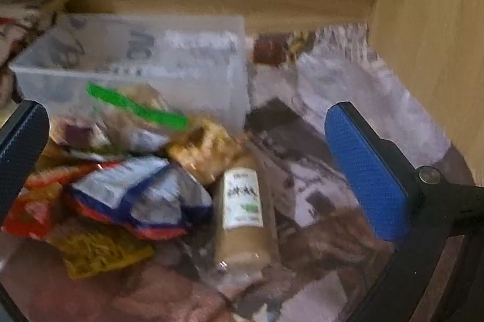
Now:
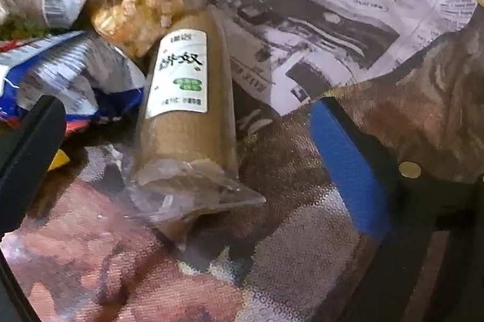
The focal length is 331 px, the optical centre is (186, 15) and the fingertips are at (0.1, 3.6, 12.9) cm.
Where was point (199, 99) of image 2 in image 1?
[258, 218]
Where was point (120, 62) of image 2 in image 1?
[194, 186]
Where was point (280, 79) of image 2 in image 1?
[300, 202]
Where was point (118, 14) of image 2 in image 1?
[198, 155]
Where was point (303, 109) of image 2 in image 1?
[315, 223]
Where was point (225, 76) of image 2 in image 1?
[268, 201]
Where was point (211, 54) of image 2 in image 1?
[261, 188]
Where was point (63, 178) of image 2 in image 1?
[147, 263]
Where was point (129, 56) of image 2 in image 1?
[200, 182]
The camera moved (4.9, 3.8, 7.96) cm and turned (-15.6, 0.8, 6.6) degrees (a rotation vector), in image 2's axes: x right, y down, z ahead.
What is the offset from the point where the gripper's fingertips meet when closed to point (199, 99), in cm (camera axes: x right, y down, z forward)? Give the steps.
Match in image 1: (258, 218)
Lens distortion: too large to triangulate
Estimated depth ≈ 12.7 cm
Right of the camera = (x − centre x) × depth ÷ focal length = (199 − 186) × 12.7 ÷ 331 = 0.5 cm
Down from the camera = (y − centre y) × depth ÷ focal length = (99 − 15) × 12.7 ÷ 331 = 3.2 cm
From the fingertips = (right, down, depth) − fingertips = (0.5, 3.2, 12.7) − (0.1, 3.6, 12.9) = (0.4, -0.4, -0.2) cm
Between the fingers? yes
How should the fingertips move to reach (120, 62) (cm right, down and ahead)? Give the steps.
Match in image 1: (194, 186)
Lens distortion: large, but it has little effect on this depth
Corrected for the turn = (194, 186) rotated by (15.6, -0.8, -6.6) degrees = (202, 82)
Shift in x = 202 − 120 = 82 px
Pixels from centre = 202 − 186 = 16 px
Depth = (focal length × move right − pixels from centre × move ahead) ÷ shift = (331 × 4.9 − 16 × 7.96) ÷ 82 = (1621.9 − 127.36) ÷ 82 = 1494.54 ÷ 82 = 18.2 cm
Right of the camera = (x − centre x) × depth ÷ focal length = (120 − 186) × 18.2 ÷ 331 = -3.6 cm
Down from the camera = (y − centre y) × depth ÷ focal length = (62 − 15) × 18.2 ÷ 331 = 2.6 cm
From the fingertips = (right, down, depth) − fingertips = (-3.6, 2.6, 18.2) − (0.1, 3.6, 12.9) = (-3.7, -1.0, 5.3) cm
Between the fingers? no
